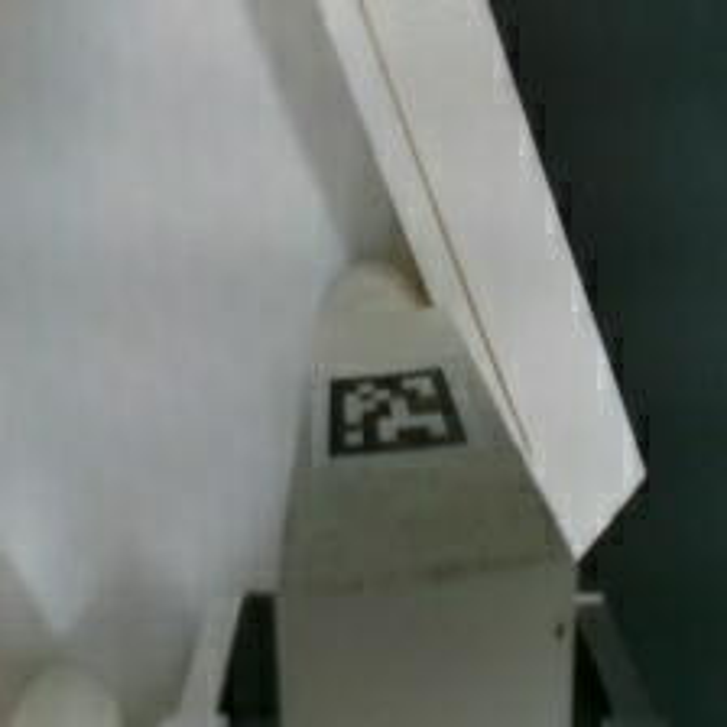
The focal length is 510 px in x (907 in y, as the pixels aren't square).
the surface at 212,47 distance from viewpoint (millimeters) ... 129
depth to the surface at 527,66 (millimeters) ... 134
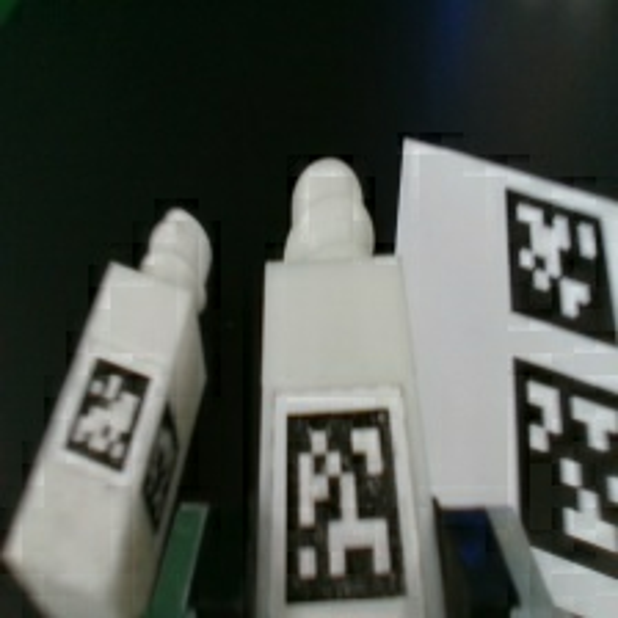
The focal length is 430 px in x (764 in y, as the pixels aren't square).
the surface at 335,26 distance from viewpoint (millimeters) ... 274
depth to the surface at 95,97 (millimeters) ... 236
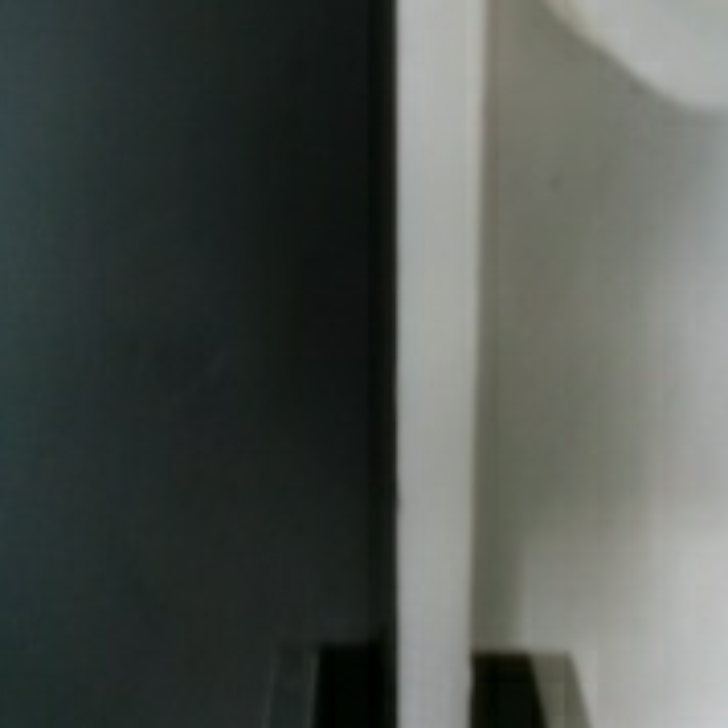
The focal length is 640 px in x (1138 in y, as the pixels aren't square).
the surface at 2,570 distance from viewpoint (millimeters) ... 109
depth to the surface at 231,419 (millimeters) ... 100
